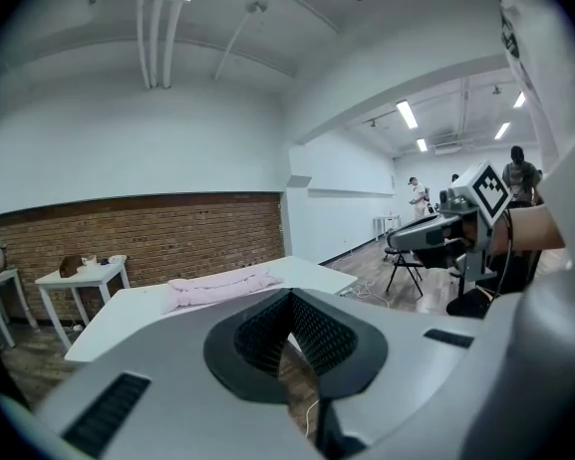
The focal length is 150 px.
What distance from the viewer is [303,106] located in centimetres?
164.9

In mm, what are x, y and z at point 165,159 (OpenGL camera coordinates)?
(-1292, 716, -1229)

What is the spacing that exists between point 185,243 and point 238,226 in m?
0.68

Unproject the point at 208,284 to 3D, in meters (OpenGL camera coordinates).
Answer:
(-0.413, -0.292, -0.728)

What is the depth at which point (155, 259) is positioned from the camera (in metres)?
1.34

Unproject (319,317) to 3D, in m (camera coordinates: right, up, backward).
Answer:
(0.018, -0.050, -0.079)

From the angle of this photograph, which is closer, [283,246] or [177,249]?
[177,249]

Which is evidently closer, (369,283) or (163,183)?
(163,183)

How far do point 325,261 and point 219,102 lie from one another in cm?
317.3

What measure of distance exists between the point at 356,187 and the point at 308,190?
1.54 m

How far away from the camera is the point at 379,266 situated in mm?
2453

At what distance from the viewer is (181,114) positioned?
123.2 centimetres

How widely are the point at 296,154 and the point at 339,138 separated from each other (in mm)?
1801

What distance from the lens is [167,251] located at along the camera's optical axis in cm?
141.9

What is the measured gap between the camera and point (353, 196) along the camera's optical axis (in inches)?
136.99

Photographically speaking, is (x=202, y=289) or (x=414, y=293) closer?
(x=202, y=289)

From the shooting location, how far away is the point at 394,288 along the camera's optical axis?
170.4cm

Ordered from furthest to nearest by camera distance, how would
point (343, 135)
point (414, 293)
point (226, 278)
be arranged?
point (343, 135) → point (414, 293) → point (226, 278)

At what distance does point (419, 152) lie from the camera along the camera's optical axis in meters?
4.08

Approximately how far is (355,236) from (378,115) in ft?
9.68

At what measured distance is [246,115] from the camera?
170.5 cm

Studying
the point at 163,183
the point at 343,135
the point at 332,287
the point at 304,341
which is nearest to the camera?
the point at 304,341

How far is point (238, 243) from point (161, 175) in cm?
119.8
